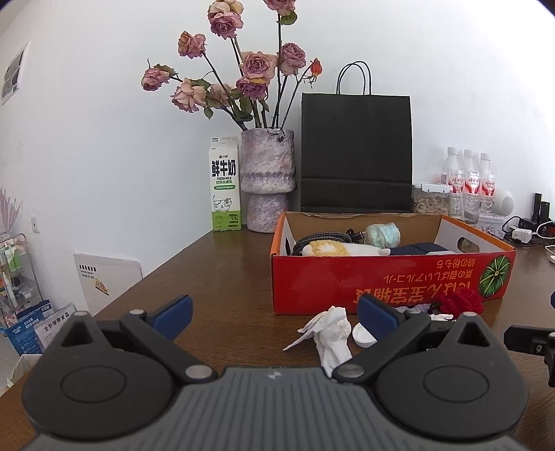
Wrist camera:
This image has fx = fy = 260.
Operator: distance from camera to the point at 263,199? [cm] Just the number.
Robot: 59.7
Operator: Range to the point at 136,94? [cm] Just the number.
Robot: 69.2
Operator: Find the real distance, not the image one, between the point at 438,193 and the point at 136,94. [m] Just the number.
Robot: 0.946
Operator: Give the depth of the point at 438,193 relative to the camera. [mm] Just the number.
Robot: 517
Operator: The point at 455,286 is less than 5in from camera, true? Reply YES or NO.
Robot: NO
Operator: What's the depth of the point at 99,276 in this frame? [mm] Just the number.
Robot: 903
